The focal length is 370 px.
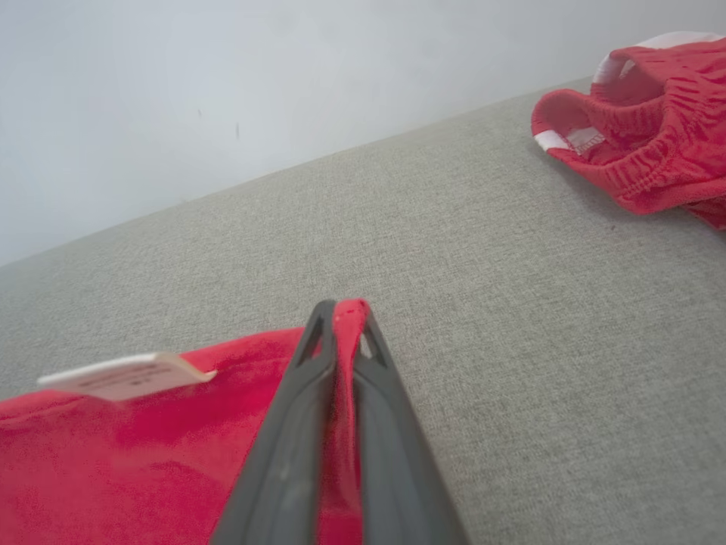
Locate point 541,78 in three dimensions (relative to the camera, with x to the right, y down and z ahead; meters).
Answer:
(0.212, -0.231, 0.459)

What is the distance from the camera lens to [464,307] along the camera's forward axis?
0.161m

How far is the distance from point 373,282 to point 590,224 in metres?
0.108

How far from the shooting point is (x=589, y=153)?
0.215 m

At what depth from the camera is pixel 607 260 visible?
0.537 ft

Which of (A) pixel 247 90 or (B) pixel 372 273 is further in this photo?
(A) pixel 247 90

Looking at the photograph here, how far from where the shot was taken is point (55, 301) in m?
0.236

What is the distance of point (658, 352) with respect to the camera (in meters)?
0.130

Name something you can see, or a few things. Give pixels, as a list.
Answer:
- white care label (124,375)

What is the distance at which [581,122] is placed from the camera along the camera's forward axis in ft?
0.733

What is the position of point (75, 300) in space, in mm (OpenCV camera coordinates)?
(-186, 18, 230)

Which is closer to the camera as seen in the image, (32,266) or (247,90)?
(32,266)

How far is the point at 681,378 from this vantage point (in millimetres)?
122

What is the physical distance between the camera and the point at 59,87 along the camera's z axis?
40.8 cm

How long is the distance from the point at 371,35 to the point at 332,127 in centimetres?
10.5

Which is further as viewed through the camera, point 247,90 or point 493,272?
point 247,90

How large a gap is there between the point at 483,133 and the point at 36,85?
479mm

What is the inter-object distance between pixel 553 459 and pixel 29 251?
0.689 m
